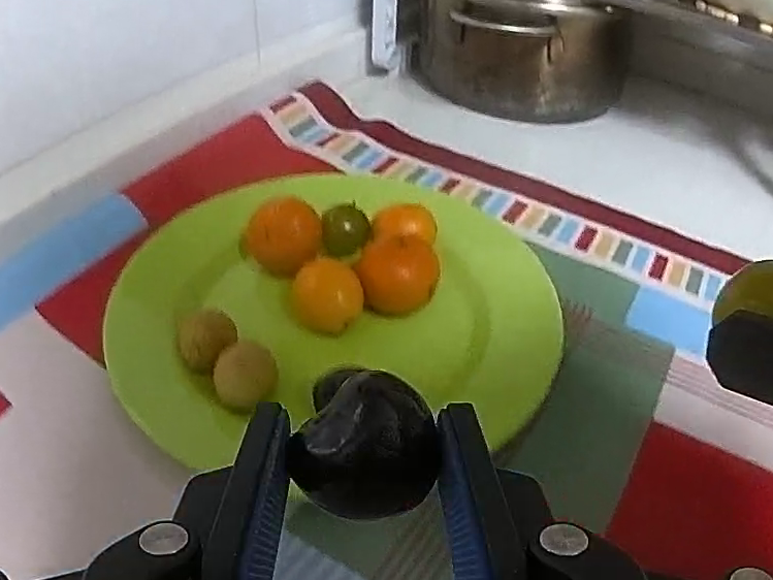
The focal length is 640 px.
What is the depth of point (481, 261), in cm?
33.7
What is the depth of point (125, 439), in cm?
25.8
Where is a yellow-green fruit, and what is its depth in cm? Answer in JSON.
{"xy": [768, 290], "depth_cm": 13.1}
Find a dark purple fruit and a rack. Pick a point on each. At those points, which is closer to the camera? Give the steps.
Dark purple fruit: at (365, 458), depth ≈ 10.9 cm
Rack: at (748, 33), depth ≈ 36.1 cm
Depths: 10.9 < 36.1
Closer to the camera: dark purple fruit
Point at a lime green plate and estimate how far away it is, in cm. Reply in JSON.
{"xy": [474, 324], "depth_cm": 30.7}
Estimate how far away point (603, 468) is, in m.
0.248
